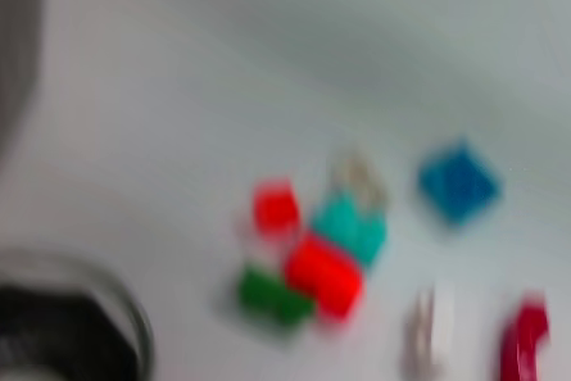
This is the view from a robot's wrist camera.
<question>I'd like the real length of the red block @ 320,272, please.
Options: 11.5 centimeters | 3.0 centimeters | 1.6 centimeters | 5.9 centimeters</question>
<answer>3.0 centimeters</answer>
<question>Tell me the width of the red block @ 320,272 in the real world. In cm, please.</question>
<answer>2.1 centimeters</answer>
<question>Work out how far the teal block @ 357,234 is from the red block @ 320,272.
Options: 2.3 centimeters | 5.1 centimeters</question>
<answer>2.3 centimeters</answer>
